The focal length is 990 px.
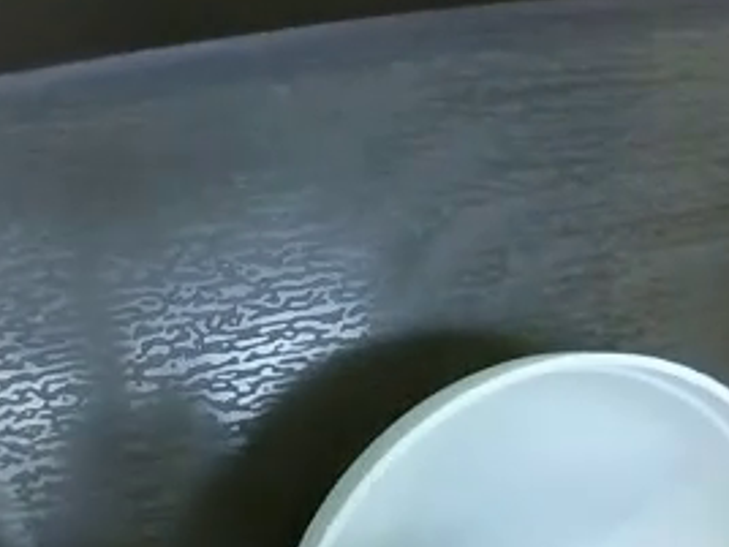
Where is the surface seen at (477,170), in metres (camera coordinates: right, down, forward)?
(0.026, -0.023, 0.221)

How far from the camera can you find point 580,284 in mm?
228

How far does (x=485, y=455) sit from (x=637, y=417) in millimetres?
33

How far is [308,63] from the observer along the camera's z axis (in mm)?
211

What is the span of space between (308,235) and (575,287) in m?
0.065

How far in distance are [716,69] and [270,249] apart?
0.412 feet

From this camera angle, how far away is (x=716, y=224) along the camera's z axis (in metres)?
0.240

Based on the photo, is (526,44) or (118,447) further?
(526,44)

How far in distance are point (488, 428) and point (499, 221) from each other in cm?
5.0

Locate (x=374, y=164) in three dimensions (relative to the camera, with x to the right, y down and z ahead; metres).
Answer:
(0.002, -0.024, 0.214)

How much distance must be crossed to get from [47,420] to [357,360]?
0.067 meters

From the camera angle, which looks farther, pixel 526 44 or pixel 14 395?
pixel 526 44

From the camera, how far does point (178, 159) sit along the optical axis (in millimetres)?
202

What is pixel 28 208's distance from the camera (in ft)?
0.634

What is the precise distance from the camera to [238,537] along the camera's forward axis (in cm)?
20.3

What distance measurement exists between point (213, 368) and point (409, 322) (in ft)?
0.144

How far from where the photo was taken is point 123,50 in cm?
19.8

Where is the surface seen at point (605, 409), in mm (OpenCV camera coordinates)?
(48, 26, 190)

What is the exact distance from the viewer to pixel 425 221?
0.712 feet

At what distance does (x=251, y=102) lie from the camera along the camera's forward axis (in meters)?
0.207
